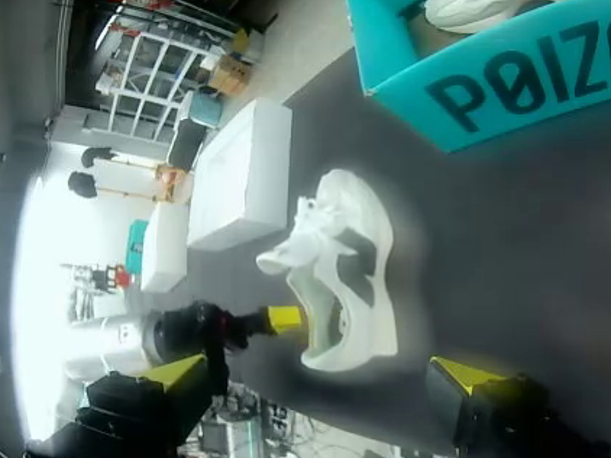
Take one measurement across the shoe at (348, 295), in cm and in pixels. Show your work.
True size: about 23.9 cm
Opposite edges: (303, 198), (376, 356)
Size in pixels = sqrt((376 - 303)^2 + (356 - 198)^2) = 174 px
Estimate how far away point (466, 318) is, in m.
0.320
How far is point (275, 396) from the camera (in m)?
0.587
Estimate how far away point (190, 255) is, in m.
1.122
